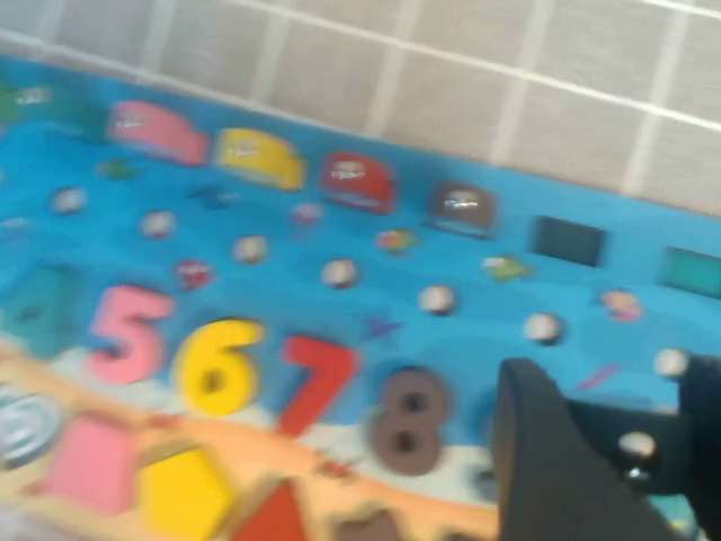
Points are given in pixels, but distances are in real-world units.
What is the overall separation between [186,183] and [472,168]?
11.2 centimetres

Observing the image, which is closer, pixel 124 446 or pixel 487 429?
pixel 487 429

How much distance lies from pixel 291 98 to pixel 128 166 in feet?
0.231

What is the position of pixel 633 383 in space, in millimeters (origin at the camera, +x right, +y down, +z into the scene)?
(99, 37, 242)

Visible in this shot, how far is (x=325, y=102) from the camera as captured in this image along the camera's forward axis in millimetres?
269

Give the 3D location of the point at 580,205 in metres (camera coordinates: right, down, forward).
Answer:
(0.083, -0.026, 0.248)

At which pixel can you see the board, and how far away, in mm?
(484, 339), 251 mm

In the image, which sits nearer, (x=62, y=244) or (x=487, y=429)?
(x=487, y=429)

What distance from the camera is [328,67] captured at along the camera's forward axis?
27.0 centimetres

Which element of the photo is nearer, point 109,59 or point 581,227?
point 581,227

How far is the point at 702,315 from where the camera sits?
9.42 inches

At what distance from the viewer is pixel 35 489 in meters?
0.278

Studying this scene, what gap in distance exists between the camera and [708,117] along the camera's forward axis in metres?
0.246

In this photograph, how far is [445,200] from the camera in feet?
0.722

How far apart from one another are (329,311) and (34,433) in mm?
132

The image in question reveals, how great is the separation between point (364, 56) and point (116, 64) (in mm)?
103

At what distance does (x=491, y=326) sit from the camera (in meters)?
0.251

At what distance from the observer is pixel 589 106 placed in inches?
9.99
